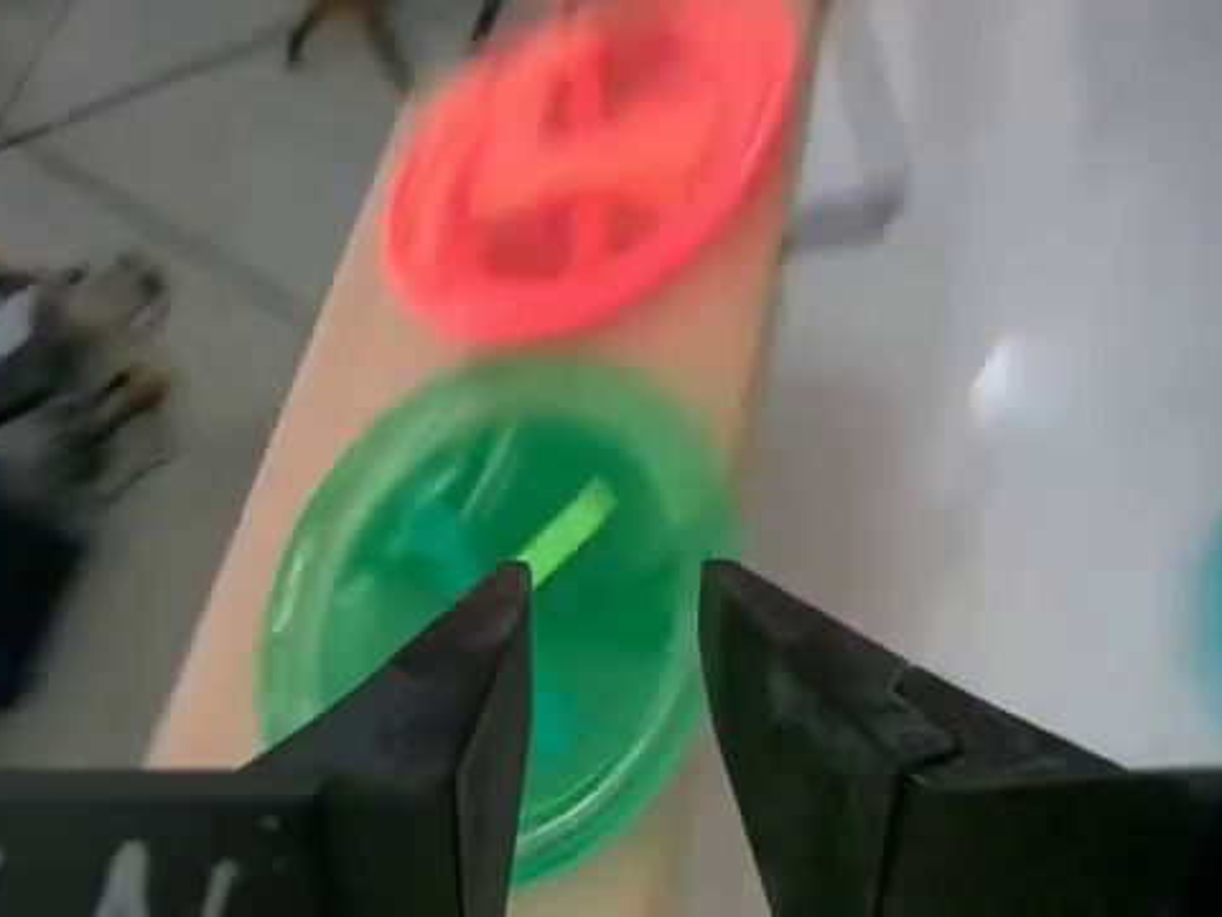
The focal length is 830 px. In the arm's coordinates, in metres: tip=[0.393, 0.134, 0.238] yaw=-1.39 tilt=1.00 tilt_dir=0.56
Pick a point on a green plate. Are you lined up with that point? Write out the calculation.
Green plate: pixel (540, 467)
Going straight down, the gripper lands at: (924, 834)
Gap right in the picture ≈ -0.063 m
Gap up in the picture ≈ 0.088 m
Picture right, in the arm's axes = (cos(yaw), sin(yaw)) = (cos(-1.39), sin(-1.39)) = (0.180, -0.984)
Picture up, in the arm's axes = (-sin(yaw), cos(yaw)) = (0.984, 0.180)
Move = gap right × picture right + gap up × picture up = -0.063 × (0.180, -0.984) + 0.088 × (0.984, 0.180) = (0.075, 0.078) m
Target = tip + move = (0.393, 0.134) + (0.075, 0.078) = (0.468, 0.212) m
Length of the move = √(0.075² + 0.078²) = 0.108 m
Lined up (within 0.02 m)? 0.108 ≥ 0.02, so no
